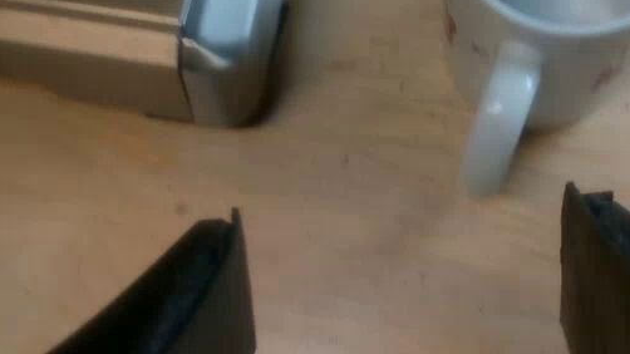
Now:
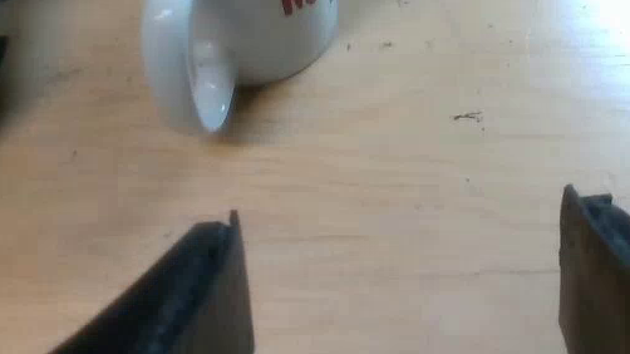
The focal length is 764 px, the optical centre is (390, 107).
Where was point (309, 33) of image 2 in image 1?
[599, 97]
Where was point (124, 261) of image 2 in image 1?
[382, 287]
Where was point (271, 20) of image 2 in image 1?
[575, 95]
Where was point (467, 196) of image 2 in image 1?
out of view
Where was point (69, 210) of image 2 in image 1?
[335, 218]
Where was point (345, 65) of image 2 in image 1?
[620, 126]
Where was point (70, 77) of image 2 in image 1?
[345, 68]
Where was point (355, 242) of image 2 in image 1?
hidden
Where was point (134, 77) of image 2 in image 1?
[406, 84]
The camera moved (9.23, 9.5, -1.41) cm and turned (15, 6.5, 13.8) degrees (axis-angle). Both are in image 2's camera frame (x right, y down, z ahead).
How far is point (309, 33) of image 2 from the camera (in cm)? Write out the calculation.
In image 1: (599, 97)
Lens distortion: small
Without the rotation = (599, 97) rotated by (-15, -6.5, -13.8) degrees = (528, 257)
Shift in y = 257 − 33 = 224 px
Pixels from centre = 257 − 107 = 150 px
Depth = (focal length × move down − pixels from centre × move ahead) / shift = (764 × 9.5 − 150 × (-1.41)) / 224 = (7258 − (-211.5)) / 224 = 7469.5 / 224 = 33.3 cm
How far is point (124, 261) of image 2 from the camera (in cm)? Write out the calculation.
In image 1: (382, 287)
Lens distortion: small
Without the rotation = (382, 287) rotated by (-15, -6.5, -13.8) degrees = (364, 524)
Shift in y = 524 − 261 = 263 px
Pixels from centre = 524 − 107 = 417 px
Depth = (focal length × move down − pixels from centre × move ahead) / shift = (764 × 9.5 − 417 × (-1.41)) / 263 = (7258 − (-587.97)) / 263 = 7845.97 / 263 = 29.8 cm
